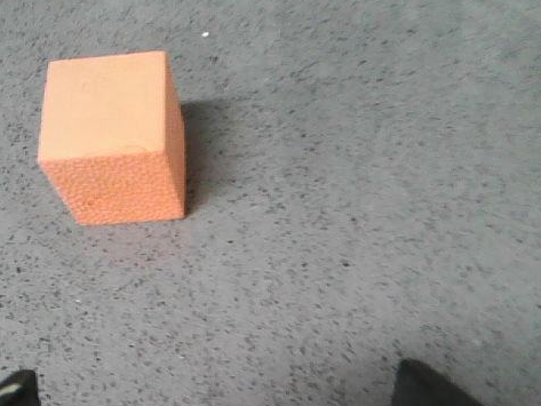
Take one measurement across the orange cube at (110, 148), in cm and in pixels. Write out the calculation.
True size ≈ 8.4 cm
Endpoints: (104, 57), (116, 222)
Apparent size = √((116 − 104)² + (222 − 57)²) = 165 px
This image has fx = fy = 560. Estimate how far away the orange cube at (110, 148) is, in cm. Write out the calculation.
Depth = focal length × true size / apparent size = 560 × 8.4 / 165 = 28.5 cm
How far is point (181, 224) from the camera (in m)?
0.306
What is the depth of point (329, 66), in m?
0.346
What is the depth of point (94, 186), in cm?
27.9
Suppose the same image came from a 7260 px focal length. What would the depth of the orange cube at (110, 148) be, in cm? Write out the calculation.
Depth = focal length × true size / apparent size = 7260 × 8.4 / 165 = 369.6 cm
